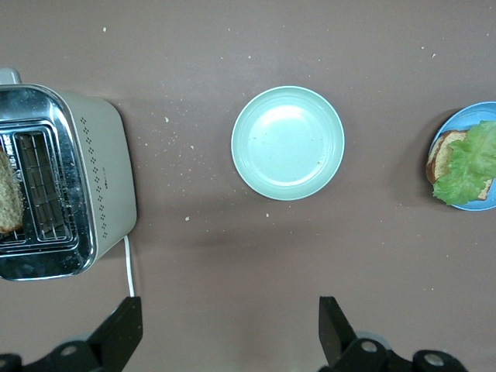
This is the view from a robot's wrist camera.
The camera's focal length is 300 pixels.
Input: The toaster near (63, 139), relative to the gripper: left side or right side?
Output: From what I can see, left.
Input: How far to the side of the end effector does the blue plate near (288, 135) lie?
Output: Roughly 7.8 cm right for the blue plate near (288, 135).
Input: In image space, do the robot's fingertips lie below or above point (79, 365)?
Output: The robot's fingertips appear above point (79, 365) in the picture.
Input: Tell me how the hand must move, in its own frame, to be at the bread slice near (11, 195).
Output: The hand-frame displacement from the fingertips to the bread slice near (11, 195) is 28.9 cm left, 3.6 cm up and 21.1 cm forward.
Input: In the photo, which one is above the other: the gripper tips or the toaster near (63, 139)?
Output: The toaster near (63, 139) appears above the gripper tips in the photo.
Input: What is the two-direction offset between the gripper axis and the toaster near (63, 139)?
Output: To line the gripper up with the toaster near (63, 139) in its own frame, it should move 21.5 cm left and 10.5 cm up.
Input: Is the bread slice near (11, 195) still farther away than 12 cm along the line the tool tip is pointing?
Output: yes
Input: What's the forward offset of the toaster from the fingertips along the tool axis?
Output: Roughly 20.3 cm ahead of the tips.
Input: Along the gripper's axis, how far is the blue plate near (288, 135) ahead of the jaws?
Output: 38.7 cm.
